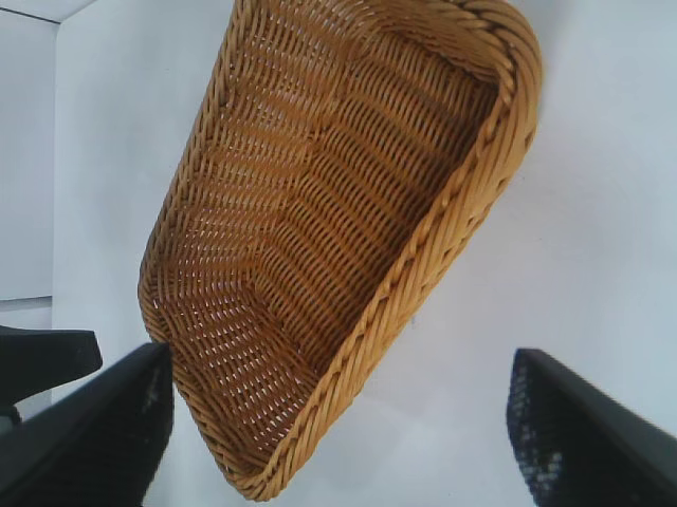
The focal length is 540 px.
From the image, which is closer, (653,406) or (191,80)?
(653,406)

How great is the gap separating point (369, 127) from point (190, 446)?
0.330 metres

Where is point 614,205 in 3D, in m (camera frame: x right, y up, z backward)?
(0.115, 0.019, -0.243)

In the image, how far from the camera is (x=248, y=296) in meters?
0.393

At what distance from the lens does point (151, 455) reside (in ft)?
0.358

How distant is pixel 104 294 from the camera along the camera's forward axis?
0.568 metres

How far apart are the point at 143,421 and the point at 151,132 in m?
0.445

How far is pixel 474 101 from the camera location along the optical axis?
282mm

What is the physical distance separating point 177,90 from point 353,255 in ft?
0.813

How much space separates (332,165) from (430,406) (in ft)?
0.520

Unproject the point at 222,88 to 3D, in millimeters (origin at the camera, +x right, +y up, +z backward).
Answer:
(-74, 91, -305)

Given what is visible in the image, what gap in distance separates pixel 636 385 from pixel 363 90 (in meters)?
0.214

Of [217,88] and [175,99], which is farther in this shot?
[175,99]

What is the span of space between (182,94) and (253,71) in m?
0.185

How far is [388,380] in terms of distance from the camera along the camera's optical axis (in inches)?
12.80

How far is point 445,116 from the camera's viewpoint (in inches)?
11.56

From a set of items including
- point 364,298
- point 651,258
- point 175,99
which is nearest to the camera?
point 651,258

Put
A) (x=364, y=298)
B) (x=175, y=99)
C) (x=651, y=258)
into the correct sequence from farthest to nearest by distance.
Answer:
(x=175, y=99)
(x=364, y=298)
(x=651, y=258)

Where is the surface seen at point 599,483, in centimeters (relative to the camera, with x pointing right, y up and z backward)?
(3.8, -3.7, -8.7)

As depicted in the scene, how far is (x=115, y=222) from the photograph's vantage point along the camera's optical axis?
54.9cm

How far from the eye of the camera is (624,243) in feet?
0.791

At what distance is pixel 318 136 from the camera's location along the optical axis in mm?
354

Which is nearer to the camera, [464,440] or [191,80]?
[464,440]
